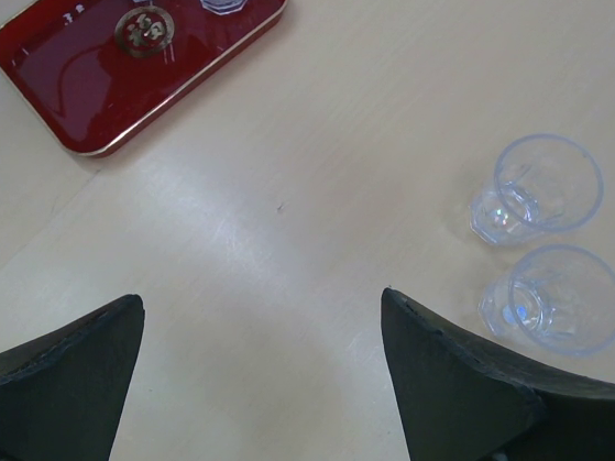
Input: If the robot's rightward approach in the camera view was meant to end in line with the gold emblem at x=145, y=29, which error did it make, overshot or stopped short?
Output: overshot
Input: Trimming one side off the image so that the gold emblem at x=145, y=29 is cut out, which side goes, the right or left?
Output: left
